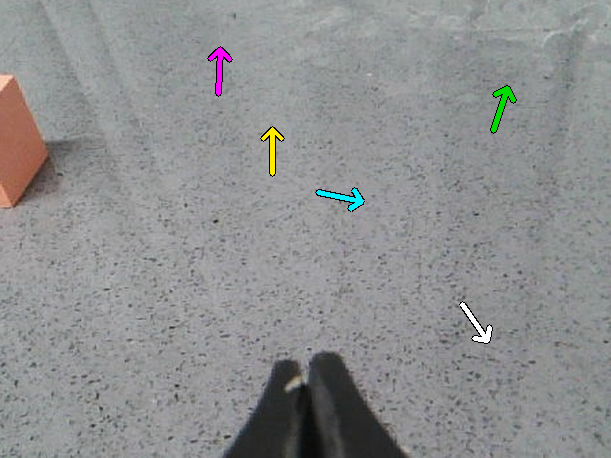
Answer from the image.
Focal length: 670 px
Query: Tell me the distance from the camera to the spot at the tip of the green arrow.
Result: 47.3 centimeters
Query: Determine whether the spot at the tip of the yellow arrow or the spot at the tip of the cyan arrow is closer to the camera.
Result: the spot at the tip of the cyan arrow
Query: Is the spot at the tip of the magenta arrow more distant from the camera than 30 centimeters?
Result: yes
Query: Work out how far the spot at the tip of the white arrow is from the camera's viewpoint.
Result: 30.4 centimeters
